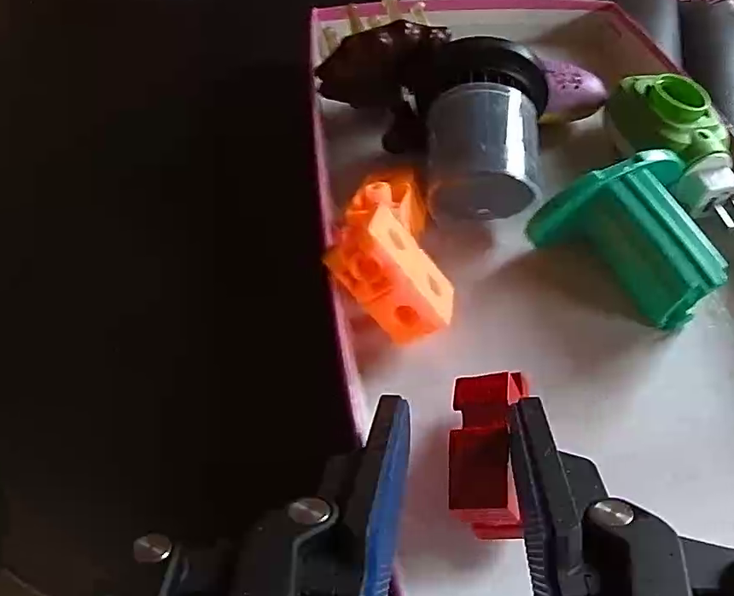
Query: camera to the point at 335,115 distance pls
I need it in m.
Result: The depth is 0.246 m.
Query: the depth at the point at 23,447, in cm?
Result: About 16.9 cm from the camera.
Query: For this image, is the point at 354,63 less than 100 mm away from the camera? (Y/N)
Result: N.
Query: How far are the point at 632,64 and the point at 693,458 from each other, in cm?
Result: Roughly 23.1 cm.
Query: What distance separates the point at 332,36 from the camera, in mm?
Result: I'd estimate 272 mm.
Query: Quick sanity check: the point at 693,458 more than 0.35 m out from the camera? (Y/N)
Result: N.
